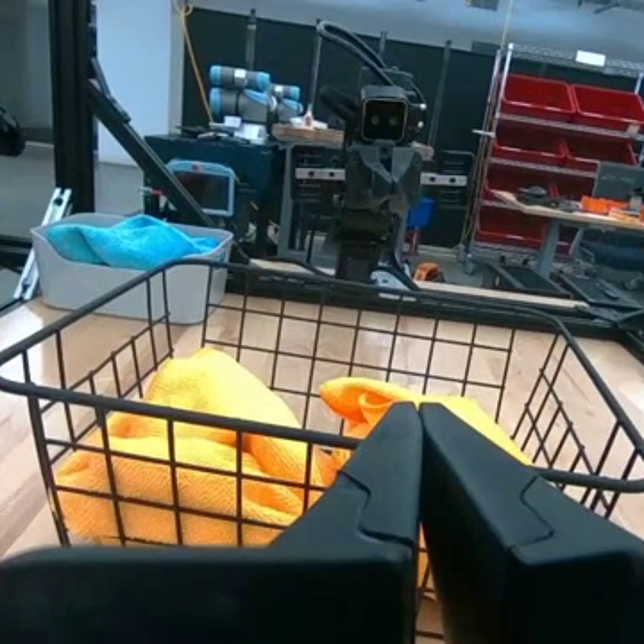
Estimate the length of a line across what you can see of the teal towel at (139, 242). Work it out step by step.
Actual size ≈ 17.3 cm
Endpoints: (50, 242), (217, 242)
Size in the image = 217 - 50 = 167 px
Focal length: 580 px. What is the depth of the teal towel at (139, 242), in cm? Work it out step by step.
Depth = focal length * actual size / size in the image = 580 * 17.3 / 167 = 60.1 cm
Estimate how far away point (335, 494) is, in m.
0.069
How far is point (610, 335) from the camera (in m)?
0.765
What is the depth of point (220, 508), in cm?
25.6
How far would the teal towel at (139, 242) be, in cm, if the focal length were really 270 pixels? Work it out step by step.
Depth = focal length * actual size / size in the image = 270 * 17.3 / 167 = 28.0 cm
